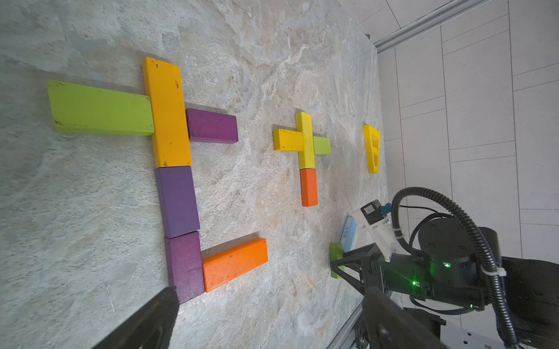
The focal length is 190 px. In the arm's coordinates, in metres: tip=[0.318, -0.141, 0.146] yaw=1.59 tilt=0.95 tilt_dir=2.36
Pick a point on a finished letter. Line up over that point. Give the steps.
Finished letter: pixel (177, 200)
Spot straight below the gripper: (179, 255)
Offset right in the image ≈ -0.005 m
Offset up in the image ≈ 0.046 m
Image right, in the arm's axes = (cos(yaw), sin(yaw)) = (cos(1.59), sin(1.59)) = (-0.019, 1.000)
Image up, in the arm's axes = (-sin(yaw), cos(yaw)) = (-1.000, -0.019)
Move = offset right * image right + offset up * image up = -0.005 * (-0.019, 1.000) + 0.046 * (-1.000, -0.019) = (-0.046, -0.006) m
New position = tip + move = (0.318, -0.141) + (-0.046, -0.006) = (0.272, -0.147) m
Distance to move = sqrt((-0.046)^2 + (-0.006)^2) = 0.046 m
Already lined up (within 0.02 m)? 0.046 >= 0.02, so no
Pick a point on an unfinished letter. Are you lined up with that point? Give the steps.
Unfinished letter: pixel (305, 139)
Spot straight below the gripper: (179, 255)
Offset right in the image ≈ 0.194 m
Offset up in the image ≈ 0.148 m
Image right, in the arm's axes = (cos(yaw), sin(yaw)) = (cos(1.59), sin(1.59)) = (-0.019, 1.000)
Image up, in the arm's axes = (-sin(yaw), cos(yaw)) = (-1.000, -0.019)
Move = offset right * image right + offset up * image up = 0.194 * (-0.019, 1.000) + 0.148 * (-1.000, -0.019) = (-0.152, 0.191) m
New position = tip + move = (0.318, -0.141) + (-0.152, 0.191) = (0.166, 0.050) m
Distance to move = sqrt((-0.152)^2 + 0.191^2) = 0.244 m
Lined up (within 0.02 m)? 0.244 >= 0.02, so no
